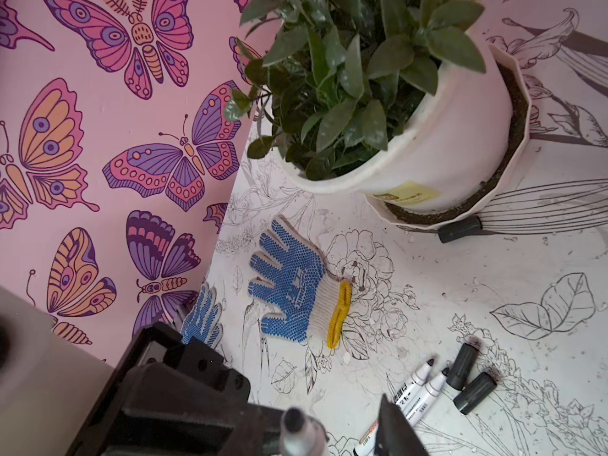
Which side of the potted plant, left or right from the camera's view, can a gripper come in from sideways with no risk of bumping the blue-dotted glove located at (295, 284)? right
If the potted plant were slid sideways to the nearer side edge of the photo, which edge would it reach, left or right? right
